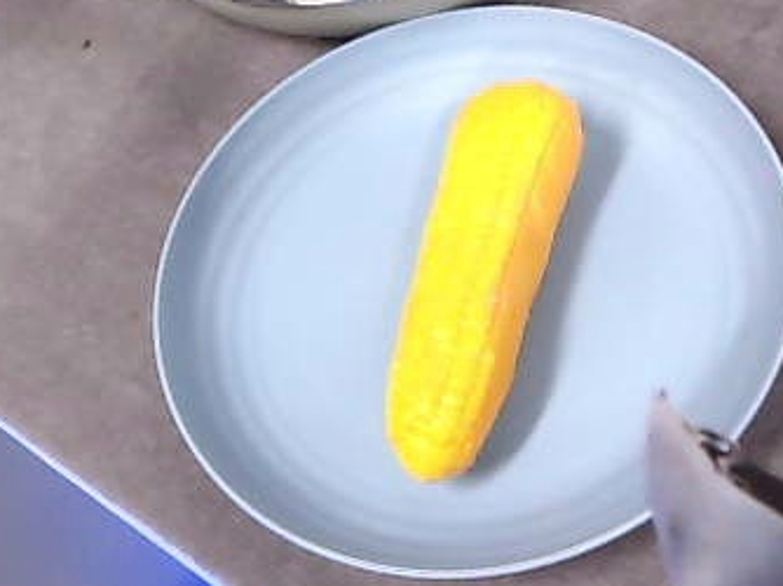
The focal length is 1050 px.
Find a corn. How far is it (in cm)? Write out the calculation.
Position in the image: (512, 162)
Opposite edges: (420, 479), (533, 82)
Size in the image = sqrt((533 - 420)^2 + (479 - 82)^2) = 413 px
Actual size ≈ 13.1 cm
Distance from the camera = focal length * actual size / size in the image = 1050 * 13.1 / 413 = 33.3 cm
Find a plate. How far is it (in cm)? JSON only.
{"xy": [673, 280], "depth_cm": 32.5}
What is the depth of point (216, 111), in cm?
42.9
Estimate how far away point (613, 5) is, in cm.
39.2
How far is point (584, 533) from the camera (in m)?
0.284
